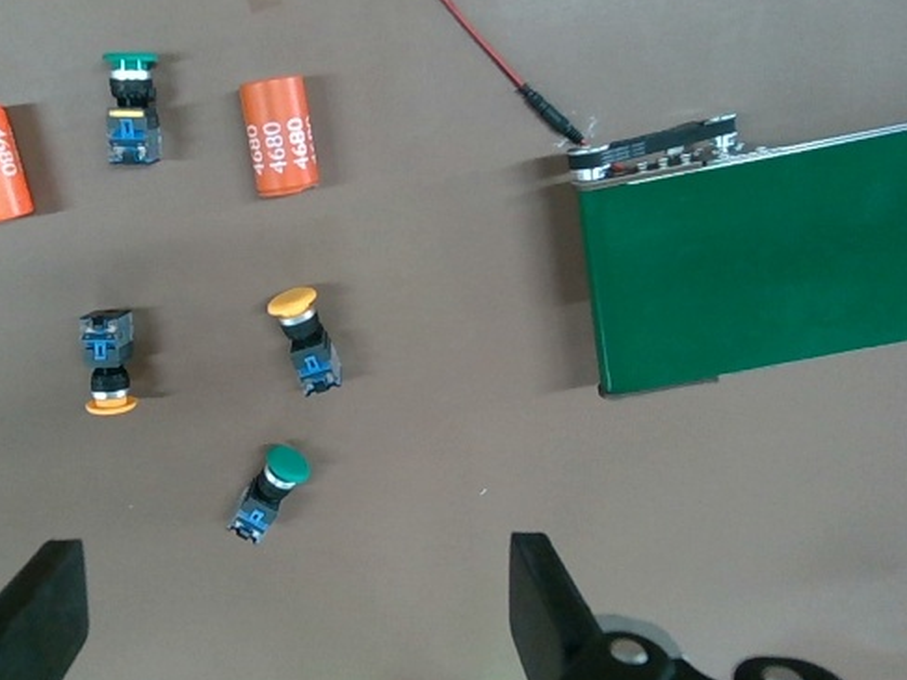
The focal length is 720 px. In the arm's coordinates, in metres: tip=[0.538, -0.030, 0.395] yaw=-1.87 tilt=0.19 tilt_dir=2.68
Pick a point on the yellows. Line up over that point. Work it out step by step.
Yellows: at (108, 366)
Where the gripper would land: (349, 220)
Error right in the image ≈ -0.185 m
Error up in the image ≈ -0.104 m
Image right, in the arm's axes = (cos(yaw), sin(yaw)) = (cos(-1.87), sin(-1.87)) = (-0.295, -0.956)
Image up, in the arm's axes = (-sin(yaw), cos(yaw)) = (0.956, -0.295)
Move = error right · image right + error up · image up = -0.185 · (-0.295, -0.956) + (-0.104) · (0.956, -0.295) = (-0.045, 0.208) m
Goal = tip + move = (0.538, -0.030) + (-0.045, 0.208) = (0.493, 0.178) m
Length of the move = √((-0.045)² + 0.208²) = 0.213 m
Already lined up (within 0.02 m)? 0.213 ≥ 0.02, so no
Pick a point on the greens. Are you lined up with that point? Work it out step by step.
Greens: at (127, 104)
Where the gripper would land: (349, 220)
Error right in the image ≈ -0.155 m
Error up in the image ≈ 0.090 m
Image right, in the arm's axes = (cos(yaw), sin(yaw)) = (cos(-1.87), sin(-1.87)) = (-0.295, -0.956)
Image up, in the arm's axes = (-sin(yaw), cos(yaw)) = (0.956, -0.295)
Move = error right · image right + error up · image up = -0.155 · (-0.295, -0.956) + 0.090 · (0.956, -0.295) = (0.132, 0.122) m
Goal = tip + move = (0.538, -0.030) + (0.132, 0.122) = (0.670, 0.092) m
Length of the move = √(0.132² + 0.122²) = 0.180 m
Lined up (within 0.02 m)? 0.180 ≥ 0.02, so no
